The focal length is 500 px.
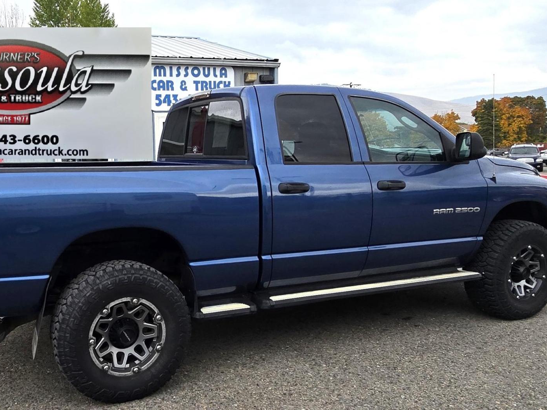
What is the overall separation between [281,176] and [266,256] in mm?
540

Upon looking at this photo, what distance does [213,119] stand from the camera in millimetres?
3911

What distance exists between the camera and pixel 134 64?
477 centimetres

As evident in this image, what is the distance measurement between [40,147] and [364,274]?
3.16 m

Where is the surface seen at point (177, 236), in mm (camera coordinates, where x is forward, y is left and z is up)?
(3035, 586, -190)

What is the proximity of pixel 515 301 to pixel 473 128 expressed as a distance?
7125 centimetres

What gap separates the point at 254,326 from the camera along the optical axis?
165 inches

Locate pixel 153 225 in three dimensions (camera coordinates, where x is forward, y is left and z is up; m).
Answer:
(2.96, 0.72, -0.12)

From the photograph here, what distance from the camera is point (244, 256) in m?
3.27

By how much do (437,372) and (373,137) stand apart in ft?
5.66

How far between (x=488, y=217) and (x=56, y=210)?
331 cm

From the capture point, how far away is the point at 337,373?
3.31 m

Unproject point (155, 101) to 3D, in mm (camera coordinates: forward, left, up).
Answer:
(9492, 2257, 1988)

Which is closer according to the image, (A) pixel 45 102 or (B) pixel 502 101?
(A) pixel 45 102

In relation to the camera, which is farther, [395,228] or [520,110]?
[520,110]

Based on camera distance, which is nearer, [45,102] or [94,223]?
[94,223]

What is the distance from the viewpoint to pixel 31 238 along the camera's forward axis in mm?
2669

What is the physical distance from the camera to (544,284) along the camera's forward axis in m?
4.43

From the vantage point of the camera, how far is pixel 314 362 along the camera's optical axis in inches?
137

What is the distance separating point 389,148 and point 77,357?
2.65m

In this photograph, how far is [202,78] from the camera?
9779 millimetres

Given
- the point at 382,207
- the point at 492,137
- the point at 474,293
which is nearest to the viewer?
the point at 382,207

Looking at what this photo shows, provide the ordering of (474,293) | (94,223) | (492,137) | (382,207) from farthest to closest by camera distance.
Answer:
(492,137), (474,293), (382,207), (94,223)
